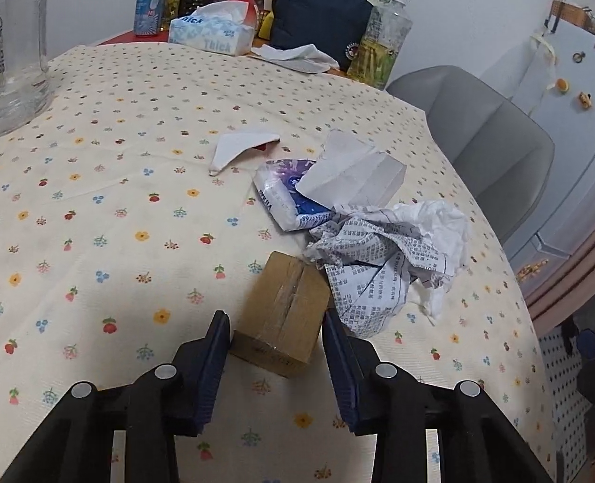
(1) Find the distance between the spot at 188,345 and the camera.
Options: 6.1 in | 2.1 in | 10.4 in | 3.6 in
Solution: 3.6 in
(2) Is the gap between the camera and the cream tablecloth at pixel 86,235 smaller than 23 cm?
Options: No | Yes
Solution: Yes
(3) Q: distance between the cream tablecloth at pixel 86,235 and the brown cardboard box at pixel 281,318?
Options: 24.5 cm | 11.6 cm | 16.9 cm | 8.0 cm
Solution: 11.6 cm
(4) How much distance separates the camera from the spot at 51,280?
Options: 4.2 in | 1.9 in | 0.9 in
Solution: 4.2 in
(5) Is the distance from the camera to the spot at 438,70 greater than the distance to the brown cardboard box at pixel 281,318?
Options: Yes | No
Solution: Yes
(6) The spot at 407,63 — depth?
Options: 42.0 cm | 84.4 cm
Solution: 84.4 cm
